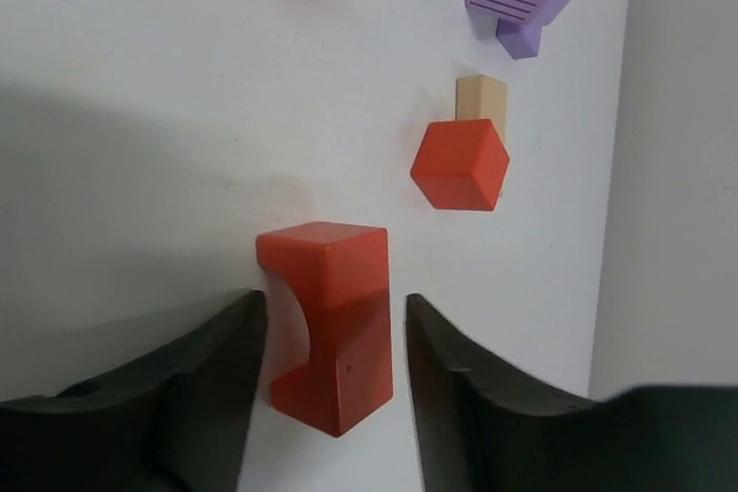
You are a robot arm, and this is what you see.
From the camera's view, to catch the red-orange cube seen at (x=459, y=165) before it topples sideways into the upright red-orange arch block seen at (x=329, y=320), put the support on its left or right side?
Left
If the robot collected items in top-down order as shown in the photo, which of the upright red-orange arch block seen at (x=329, y=320) or the pale tan block seen at (x=483, y=99) would be collected later?
The upright red-orange arch block
After releasing the pale tan block seen at (x=483, y=99), which way in the camera image should the wrist move to get to the upright red-orange arch block seen at (x=329, y=320), right or left?
Left
If the robot must leave behind whichever item appears nearer the top of the photo, which of the red-orange cube seen at (x=459, y=165) or the upright red-orange arch block seen at (x=329, y=320) does it take?
The upright red-orange arch block
In the camera view, is neither 'the gripper is right of the red-orange cube seen at (x=459, y=165)' nor 'the red-orange cube seen at (x=459, y=165) is left of the gripper' false?
No
